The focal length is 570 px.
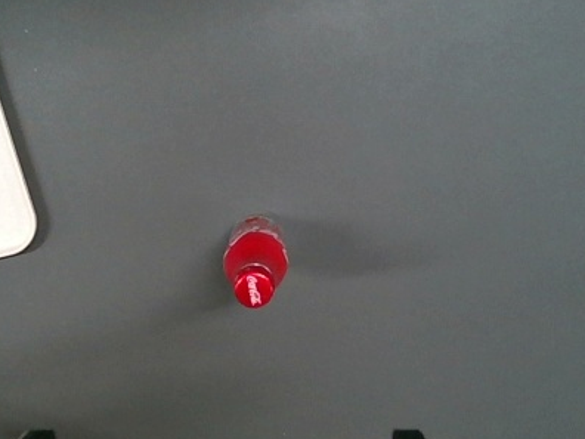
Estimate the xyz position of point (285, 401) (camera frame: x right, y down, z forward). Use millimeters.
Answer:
(-7, 196, 604)

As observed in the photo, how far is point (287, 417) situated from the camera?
60.7 centimetres

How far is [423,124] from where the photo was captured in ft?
1.87

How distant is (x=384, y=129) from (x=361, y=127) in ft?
0.08

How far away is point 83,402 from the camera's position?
59.2 centimetres

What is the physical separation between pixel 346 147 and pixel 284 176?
0.07 meters

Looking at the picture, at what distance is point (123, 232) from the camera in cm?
56.9

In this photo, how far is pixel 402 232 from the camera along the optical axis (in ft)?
1.92

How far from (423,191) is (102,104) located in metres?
0.33

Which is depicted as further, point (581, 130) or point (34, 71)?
point (581, 130)

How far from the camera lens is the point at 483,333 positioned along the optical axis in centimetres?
60.5

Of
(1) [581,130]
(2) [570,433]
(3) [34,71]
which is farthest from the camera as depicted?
(2) [570,433]

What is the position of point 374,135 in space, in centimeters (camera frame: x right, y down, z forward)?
(7.9, -8.2, 56.8)

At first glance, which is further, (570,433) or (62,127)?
(570,433)

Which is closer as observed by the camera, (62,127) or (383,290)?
(62,127)

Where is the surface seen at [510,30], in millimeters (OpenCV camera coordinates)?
(205, -179, 560)

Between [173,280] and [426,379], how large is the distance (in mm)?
288

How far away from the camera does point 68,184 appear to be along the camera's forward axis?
0.56 m

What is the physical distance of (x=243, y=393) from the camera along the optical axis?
0.60 m

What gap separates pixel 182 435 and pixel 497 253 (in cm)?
38.4

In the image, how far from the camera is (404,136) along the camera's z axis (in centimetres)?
57.0

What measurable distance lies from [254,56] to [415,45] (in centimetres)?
15.3

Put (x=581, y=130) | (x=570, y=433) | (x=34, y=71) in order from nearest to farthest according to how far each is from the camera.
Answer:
1. (x=34, y=71)
2. (x=581, y=130)
3. (x=570, y=433)
